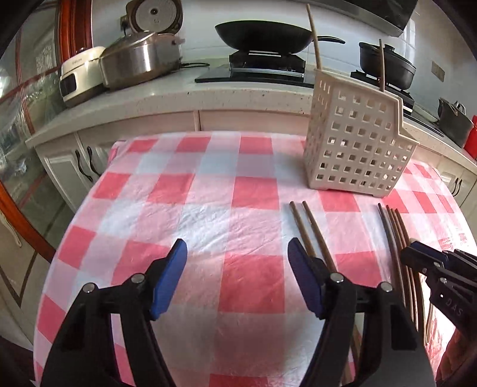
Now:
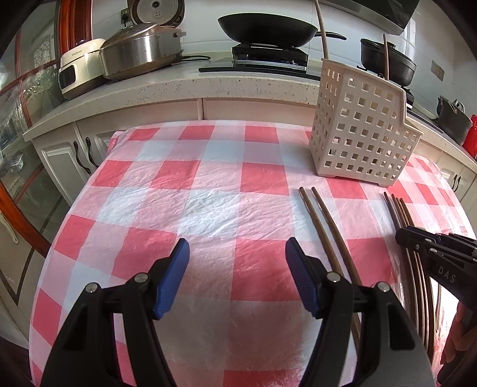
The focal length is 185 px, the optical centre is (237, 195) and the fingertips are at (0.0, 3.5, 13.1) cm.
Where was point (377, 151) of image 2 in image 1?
[371, 163]
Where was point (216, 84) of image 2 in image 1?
[211, 96]
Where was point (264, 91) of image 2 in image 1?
[258, 102]
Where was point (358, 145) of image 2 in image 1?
[350, 157]
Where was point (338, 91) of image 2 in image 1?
[329, 104]
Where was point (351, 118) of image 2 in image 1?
[342, 132]
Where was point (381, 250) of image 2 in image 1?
[371, 264]
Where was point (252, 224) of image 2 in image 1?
[241, 239]
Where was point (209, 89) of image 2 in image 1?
[204, 101]
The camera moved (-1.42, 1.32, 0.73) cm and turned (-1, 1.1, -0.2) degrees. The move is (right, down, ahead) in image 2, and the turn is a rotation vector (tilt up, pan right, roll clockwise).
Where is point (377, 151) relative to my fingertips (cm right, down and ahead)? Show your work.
Match in image 1: (371, 163)
Lens distortion: too large to triangulate
Estimated depth ≈ 18.4 cm
Right of the camera ≈ 18.3 cm
Down from the camera ≈ -5.8 cm
Offset = (right, down, depth) − fingertips = (18.3, -5.8, 18.4) − (0.0, 3.5, 13.1) = (18.3, -9.3, 5.3) cm
Between the fingers? no
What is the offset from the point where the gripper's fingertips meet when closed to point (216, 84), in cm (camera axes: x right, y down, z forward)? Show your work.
Match in image 1: (211, 96)
Lens distortion: too large to triangulate
Estimated depth ≈ 27.1 cm
Right of the camera ≈ -3.6 cm
Down from the camera ≈ -18.9 cm
Offset = (right, down, depth) − fingertips = (-3.6, -18.9, 27.1) − (0.0, 3.5, 13.1) = (-3.6, -22.4, 14.0) cm
Between the fingers? no
